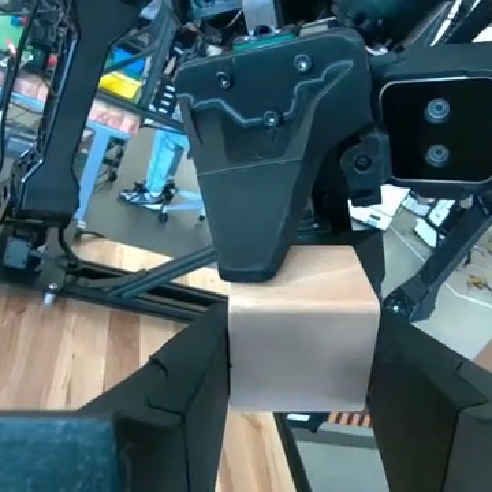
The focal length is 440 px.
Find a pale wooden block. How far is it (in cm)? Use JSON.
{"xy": [302, 335], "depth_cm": 9.3}
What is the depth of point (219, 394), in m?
0.084
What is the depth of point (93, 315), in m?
0.594
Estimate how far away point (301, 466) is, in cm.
52.7
